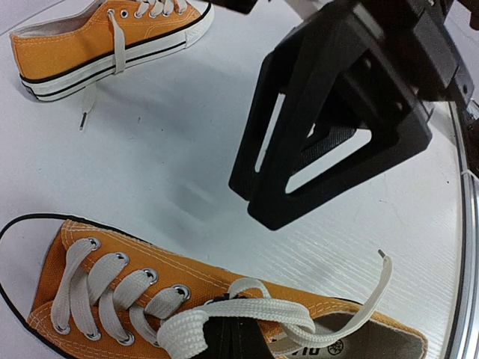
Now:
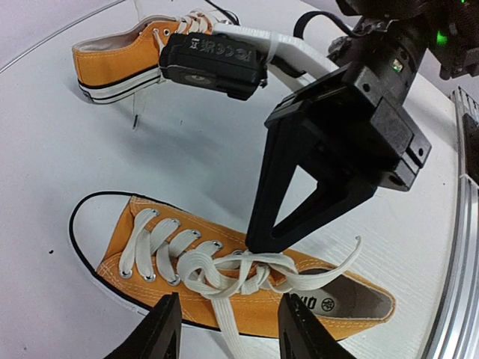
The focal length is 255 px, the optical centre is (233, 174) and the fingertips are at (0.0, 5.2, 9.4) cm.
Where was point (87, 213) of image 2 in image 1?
[10, 245]
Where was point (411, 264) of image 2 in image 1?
[423, 278]
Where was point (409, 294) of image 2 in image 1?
[423, 314]
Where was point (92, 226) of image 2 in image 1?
[16, 263]
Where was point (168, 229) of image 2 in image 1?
[111, 270]
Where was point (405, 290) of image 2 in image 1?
[419, 309]
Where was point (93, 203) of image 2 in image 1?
[17, 231]
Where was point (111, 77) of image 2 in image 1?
[56, 67]
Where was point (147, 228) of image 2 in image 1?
[82, 268]
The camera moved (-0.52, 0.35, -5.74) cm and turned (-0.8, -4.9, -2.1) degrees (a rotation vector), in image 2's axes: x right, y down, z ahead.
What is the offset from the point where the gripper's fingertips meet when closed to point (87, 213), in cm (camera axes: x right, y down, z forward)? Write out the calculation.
Same point in image 1: (10, 245)
Lens distortion: too large to triangulate
Depth by eye ≈ 16.5 cm
Right of the camera ≈ -10.6 cm
Down from the camera ≈ 2.8 cm
Offset = (right, down, depth) − fingertips = (-10.6, 2.8, 16.5) − (0.0, 5.2, 9.4) = (-10.6, -2.4, 7.1) cm
Would closing now pinch that exact spot? no
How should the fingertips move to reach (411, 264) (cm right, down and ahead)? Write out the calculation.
Same point in image 1: (423, 278)
Lens distortion: too large to triangulate
Depth by eye ≈ 22.9 cm
Right of the camera ≈ 20.3 cm
Down from the camera ≈ 10.2 cm
Offset = (right, down, depth) − fingertips = (20.3, 10.2, 22.9) − (0.0, 5.2, 9.4) = (20.3, 5.0, 13.5) cm
Would closing now pinch that exact spot? no
